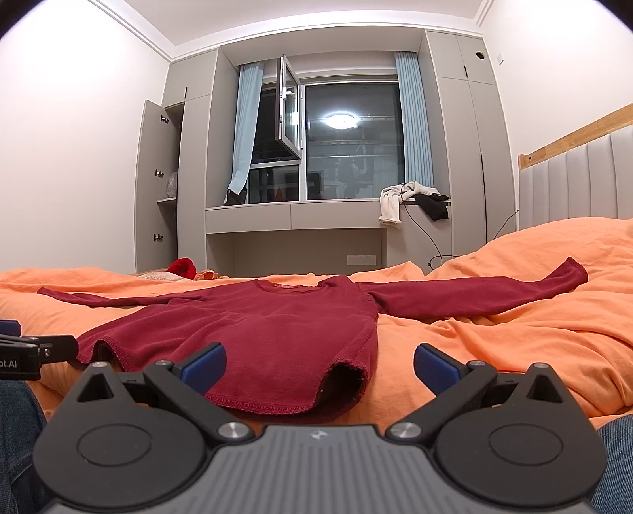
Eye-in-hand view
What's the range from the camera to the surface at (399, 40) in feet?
6.6
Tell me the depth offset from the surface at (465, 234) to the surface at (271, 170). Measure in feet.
3.1
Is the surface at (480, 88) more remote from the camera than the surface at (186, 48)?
No
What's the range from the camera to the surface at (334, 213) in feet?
6.7
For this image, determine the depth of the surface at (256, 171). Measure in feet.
9.4
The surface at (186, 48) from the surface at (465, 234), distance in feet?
10.2
